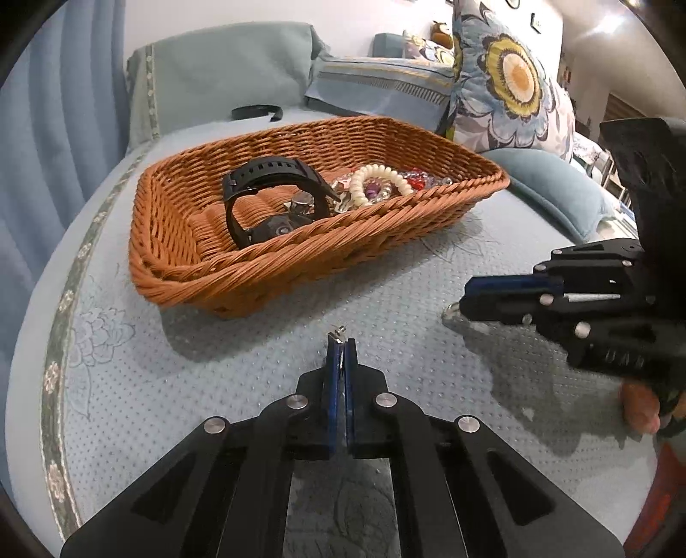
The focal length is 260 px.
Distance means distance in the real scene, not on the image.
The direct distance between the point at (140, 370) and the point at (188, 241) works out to 10 centimeters.
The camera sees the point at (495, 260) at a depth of 20 centimeters.
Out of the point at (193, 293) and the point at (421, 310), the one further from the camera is the point at (421, 310).
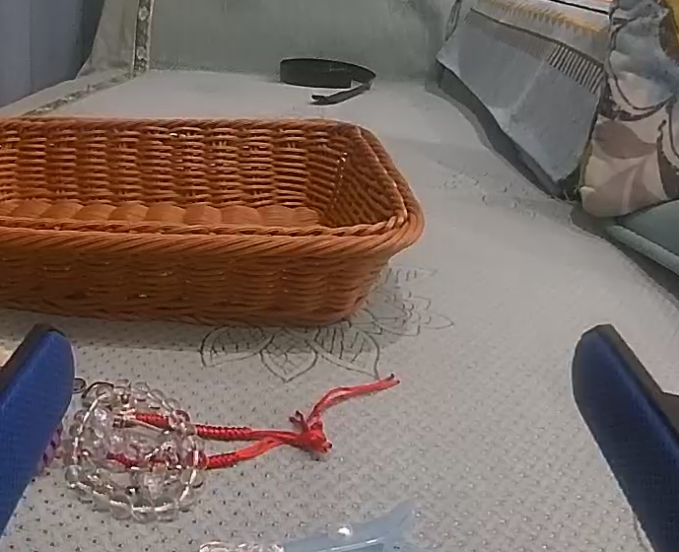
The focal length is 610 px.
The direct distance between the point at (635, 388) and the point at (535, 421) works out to 18 centimeters.
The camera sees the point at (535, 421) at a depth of 25 centimeters.
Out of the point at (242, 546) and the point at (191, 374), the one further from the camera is the point at (191, 374).
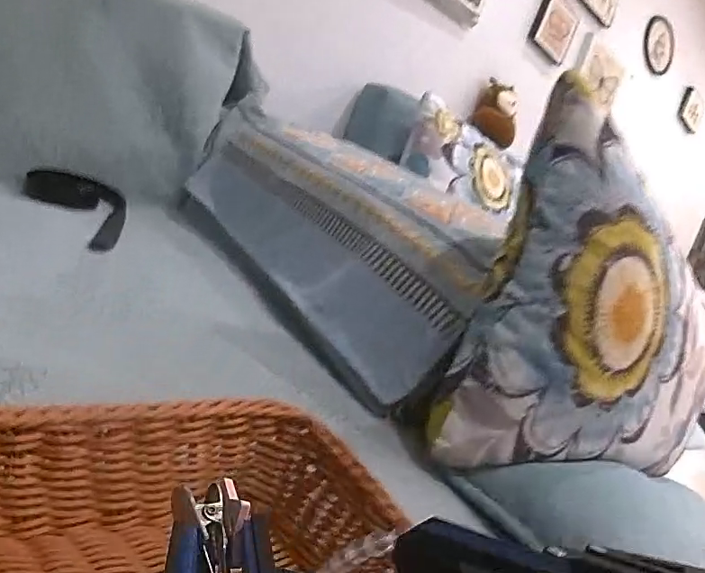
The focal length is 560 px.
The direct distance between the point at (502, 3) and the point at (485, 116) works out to 40 centimeters.
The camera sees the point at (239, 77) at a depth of 115 centimeters.
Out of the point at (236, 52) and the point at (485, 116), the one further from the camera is the point at (485, 116).
